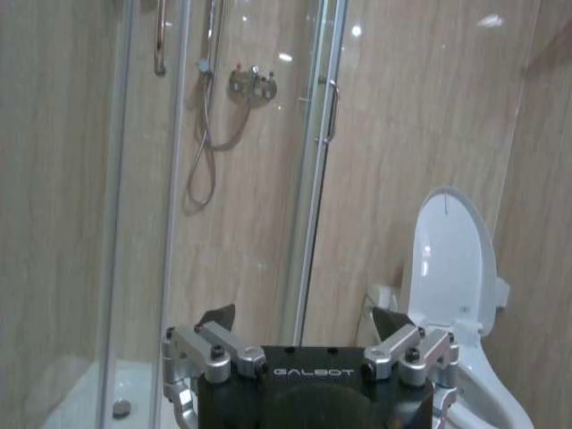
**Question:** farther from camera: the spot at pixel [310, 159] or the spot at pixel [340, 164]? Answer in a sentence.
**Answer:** Given the spot at pixel [310, 159] and the spot at pixel [340, 164], the farther one from the lens is the spot at pixel [340, 164].

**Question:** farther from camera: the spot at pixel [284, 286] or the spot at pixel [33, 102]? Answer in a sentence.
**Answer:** Given the spot at pixel [284, 286] and the spot at pixel [33, 102], the farther one from the lens is the spot at pixel [284, 286].

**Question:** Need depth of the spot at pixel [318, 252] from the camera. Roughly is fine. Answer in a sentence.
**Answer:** The spot at pixel [318, 252] appears at a camera distance of 1.4 meters.

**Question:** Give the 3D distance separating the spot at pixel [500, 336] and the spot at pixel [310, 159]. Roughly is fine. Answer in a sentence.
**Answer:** The spot at pixel [310, 159] lies at a distance from the spot at pixel [500, 336] of about 1.3 meters.

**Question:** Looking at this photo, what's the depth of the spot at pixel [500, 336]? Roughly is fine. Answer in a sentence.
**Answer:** The photo places the spot at pixel [500, 336] at a depth of 1.5 meters.

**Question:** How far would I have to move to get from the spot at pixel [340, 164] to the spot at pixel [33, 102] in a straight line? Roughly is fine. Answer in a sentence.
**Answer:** The vector from the spot at pixel [340, 164] to the spot at pixel [33, 102] has a length of 1.1 meters.

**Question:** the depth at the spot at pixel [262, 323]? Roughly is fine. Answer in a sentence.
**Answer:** The estimated depth of the spot at pixel [262, 323] from the camera is 1.4 meters.

